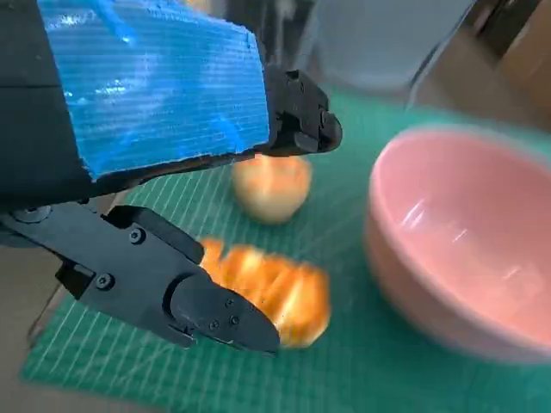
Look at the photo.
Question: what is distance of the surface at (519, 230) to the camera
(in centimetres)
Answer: Roughly 29.6cm

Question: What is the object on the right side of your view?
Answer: It is a pink bowl.

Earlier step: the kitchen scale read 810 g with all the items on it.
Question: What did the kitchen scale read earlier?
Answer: 810 g.

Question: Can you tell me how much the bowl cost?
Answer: No, I can't tell its price.

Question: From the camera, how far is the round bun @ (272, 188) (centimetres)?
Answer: Roughly 28.7cm

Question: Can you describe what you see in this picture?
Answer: A black gripper with blue tape on it is over a green gridded mat, near a ridged orange-brown item, a round tan item and a pink bowl.

